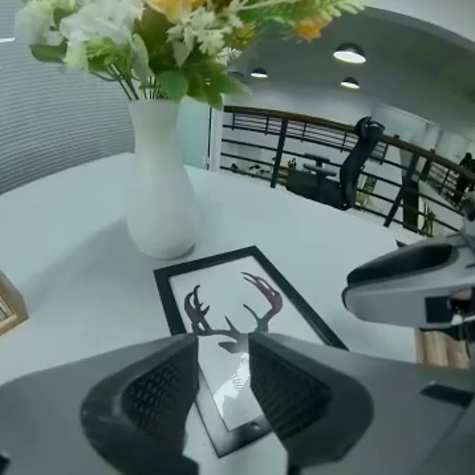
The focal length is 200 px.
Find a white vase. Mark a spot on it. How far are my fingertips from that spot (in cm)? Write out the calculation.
Where the fingertips would meet: pixel (240, 324), depth: about 11.0 cm
White vase: pixel (163, 190), depth: about 22.1 cm
Ahead = object depth - fingertip depth = 22.1 - 11.0 = 11.1 cm
Right of the fingertips: about -8.0 cm
Down from the fingertips: about -10.2 cm
Distance = sqrt(ahead^2 + right^2 + down^2) = sqrt(11.1^2 + (-8.0)^2 + (-10.2)^2) = 17.1 cm
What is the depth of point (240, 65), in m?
4.453
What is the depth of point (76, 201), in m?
0.415
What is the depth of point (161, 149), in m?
0.203
